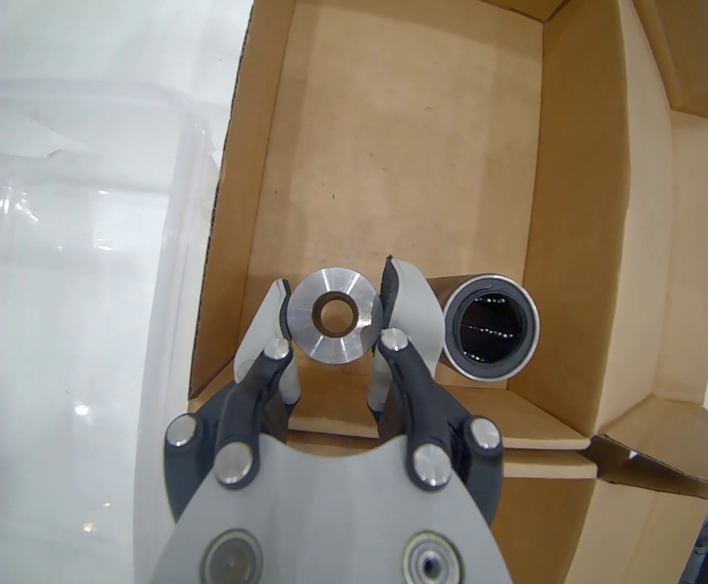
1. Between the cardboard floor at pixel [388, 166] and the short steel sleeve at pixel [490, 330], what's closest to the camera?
That's the short steel sleeve.
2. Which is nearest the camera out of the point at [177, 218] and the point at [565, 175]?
The point at [177, 218], I think.
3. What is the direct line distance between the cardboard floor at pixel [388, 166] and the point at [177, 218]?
I get 0.147 meters.
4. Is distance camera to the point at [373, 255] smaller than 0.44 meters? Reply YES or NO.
YES
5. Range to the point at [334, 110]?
0.184 meters from the camera.
